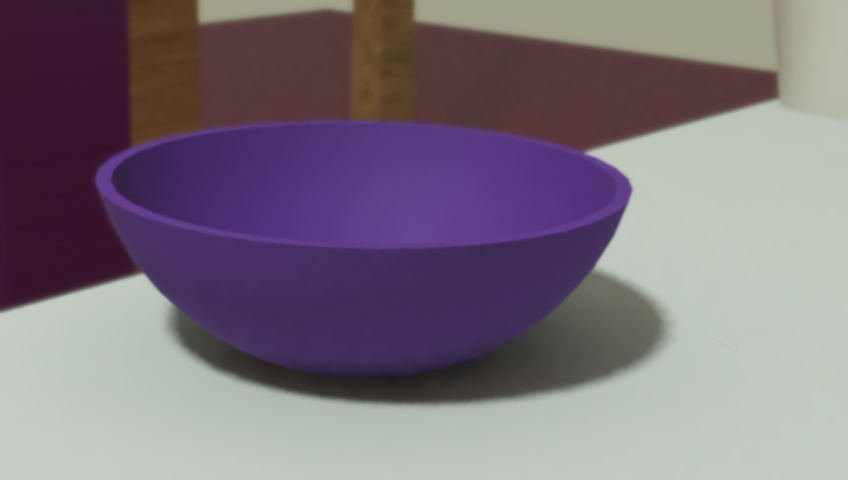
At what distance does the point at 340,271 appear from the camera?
25.4cm

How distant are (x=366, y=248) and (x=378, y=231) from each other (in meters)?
0.095

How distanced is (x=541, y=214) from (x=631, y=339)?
3.5 cm

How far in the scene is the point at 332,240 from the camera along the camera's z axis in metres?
0.344

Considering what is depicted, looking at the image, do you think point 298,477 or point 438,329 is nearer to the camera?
point 298,477

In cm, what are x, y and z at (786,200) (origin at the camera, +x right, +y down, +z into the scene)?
(10.7, -1.2, 43.8)

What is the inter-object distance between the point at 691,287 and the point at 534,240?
0.335 feet

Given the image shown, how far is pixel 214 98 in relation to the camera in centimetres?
453.6

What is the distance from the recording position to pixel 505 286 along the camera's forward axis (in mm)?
265

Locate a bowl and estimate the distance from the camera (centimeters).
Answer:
[363,202], 34.9 centimeters

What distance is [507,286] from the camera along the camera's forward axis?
10.44 inches

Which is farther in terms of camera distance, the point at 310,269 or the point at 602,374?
the point at 602,374

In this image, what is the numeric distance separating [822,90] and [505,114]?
12.741ft

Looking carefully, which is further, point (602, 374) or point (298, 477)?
point (602, 374)

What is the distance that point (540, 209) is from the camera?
0.331m

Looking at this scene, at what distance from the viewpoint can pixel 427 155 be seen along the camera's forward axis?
0.350m

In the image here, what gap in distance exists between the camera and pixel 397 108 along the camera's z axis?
9.285ft

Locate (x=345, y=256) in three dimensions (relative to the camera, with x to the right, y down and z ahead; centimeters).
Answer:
(-1.3, 0.3, 25.2)
